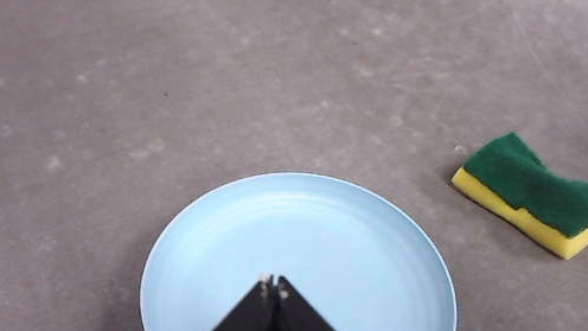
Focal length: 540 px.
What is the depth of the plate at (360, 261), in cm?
35.6
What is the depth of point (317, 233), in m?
0.403
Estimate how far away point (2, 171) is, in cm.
44.5
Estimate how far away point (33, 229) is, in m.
0.402
